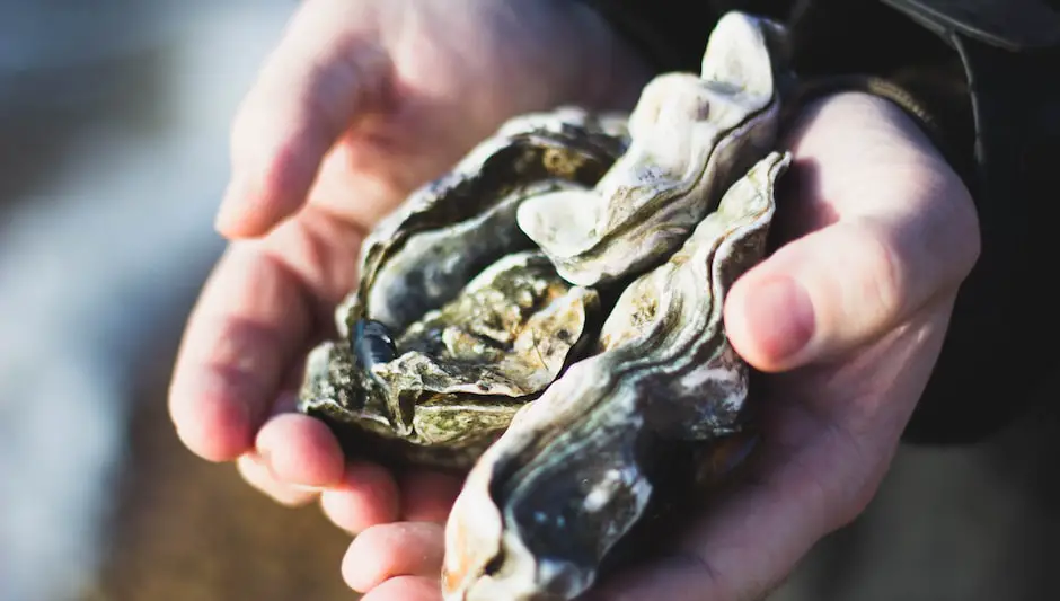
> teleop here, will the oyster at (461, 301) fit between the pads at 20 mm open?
No.
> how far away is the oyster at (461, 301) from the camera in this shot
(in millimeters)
310 mm.
